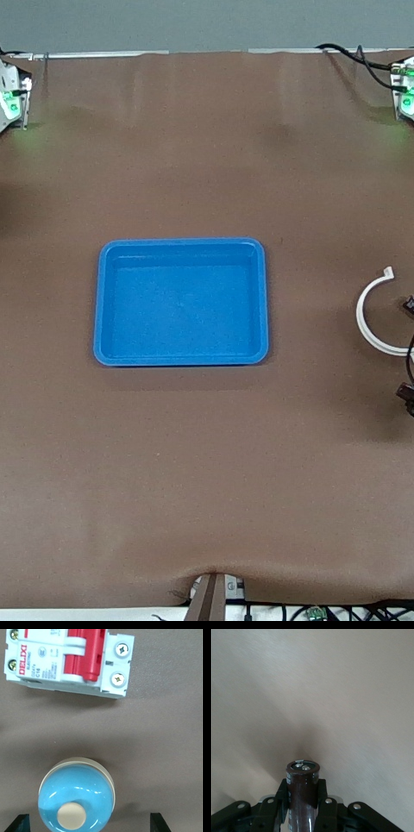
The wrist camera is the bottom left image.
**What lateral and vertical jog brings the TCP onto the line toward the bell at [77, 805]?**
left 0.7 centimeters / up 1.9 centimeters

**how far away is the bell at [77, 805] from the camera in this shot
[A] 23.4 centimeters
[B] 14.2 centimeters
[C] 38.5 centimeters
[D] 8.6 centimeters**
B

